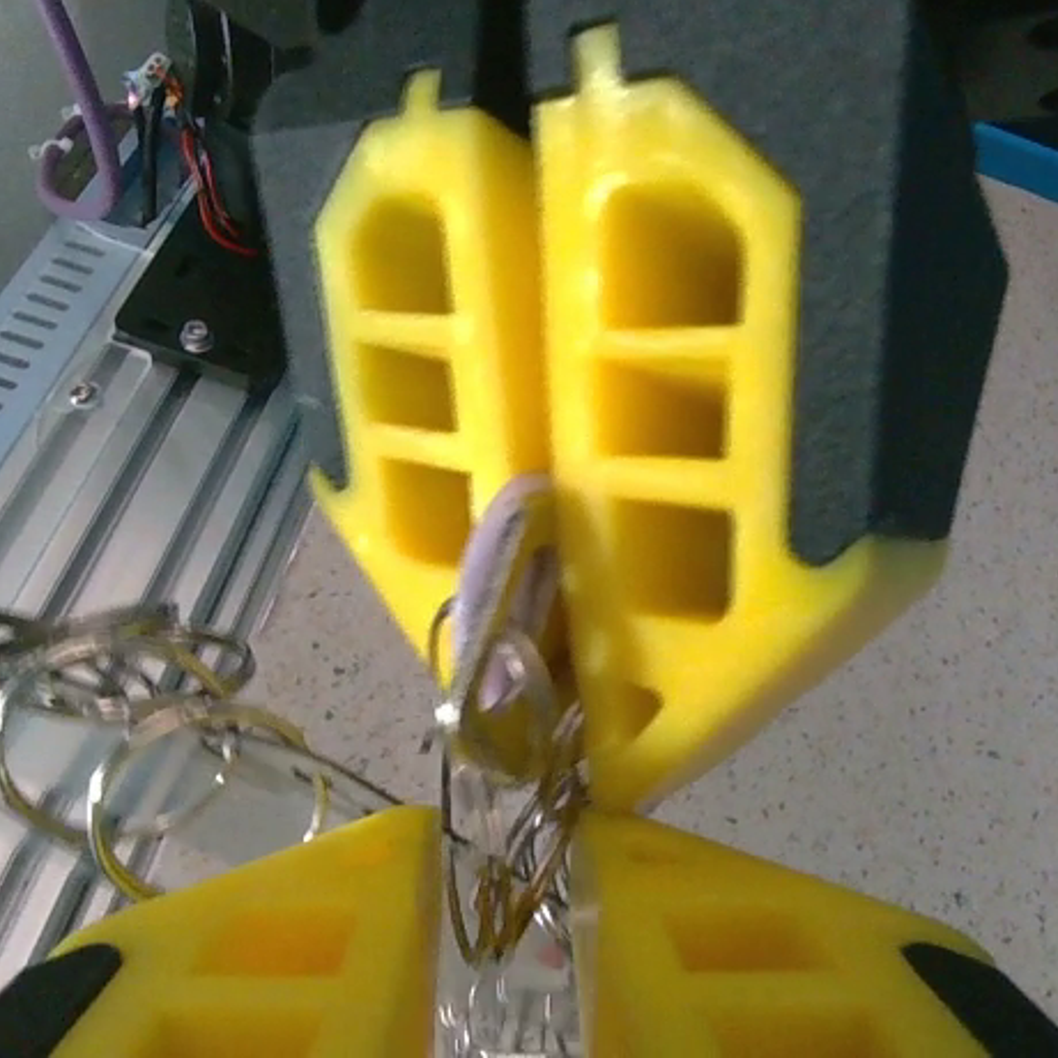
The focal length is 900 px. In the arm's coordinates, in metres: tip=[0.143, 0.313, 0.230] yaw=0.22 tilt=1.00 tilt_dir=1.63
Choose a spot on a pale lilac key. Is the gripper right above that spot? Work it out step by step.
Pale lilac key: at (509, 562)
Where the gripper would land: (332, 972)
Gap right in the picture ≈ -0.007 m (measured in the arm's xy plane; from this camera angle, the point appears right of the landing spot)
Gap up in the picture ≈ 0.017 m
Picture right, in the arm's axes = (cos(yaw), sin(yaw)) = (cos(0.22), sin(0.22)) = (0.976, 0.218)
Picture up, in the arm's axes = (-sin(yaw), cos(yaw)) = (-0.218, 0.976)
Move = gap right * picture right + gap up * picture up = -0.007 * (0.976, 0.218) + 0.017 * (-0.218, 0.976) = (-0.011, 0.015) m
Target = tip + move = (0.143, 0.313) + (-0.011, 0.015) = (0.132, 0.328) m
Distance to move = sqrt((-0.011)^2 + 0.015^2) = 0.019 m
Lined up (within 0.02 m)? 0.019 < 0.02, so yes
